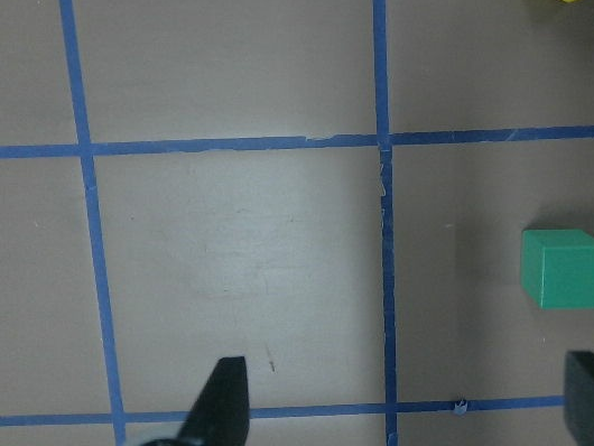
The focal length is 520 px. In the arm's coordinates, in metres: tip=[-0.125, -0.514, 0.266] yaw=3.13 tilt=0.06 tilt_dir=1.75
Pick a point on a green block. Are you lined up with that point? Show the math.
Green block: pixel (564, 261)
Spot straight below the gripper: (372, 192)
Gap right in the picture ≈ 0.143 m
Gap up in the picture ≈ -0.045 m
Picture right, in the arm's axes = (cos(yaw), sin(yaw)) = (cos(3.13), sin(3.13)) = (-1.000, 0.012)
Picture up, in the arm's axes = (-sin(yaw), cos(yaw)) = (-0.012, -1.000)
Move = gap right × picture right + gap up × picture up = 0.143 × (-1.000, 0.012) + (-0.045) × (-0.012, -1.000) = (-0.142, 0.047) m
New position = tip + move = (-0.125, -0.514) + (-0.142, 0.047) = (-0.267, -0.467) m
Distance to move = √((-0.142)² + 0.047²) = 0.150 m
Lined up (within 0.02 m)? 0.150 ≥ 0.02, so no
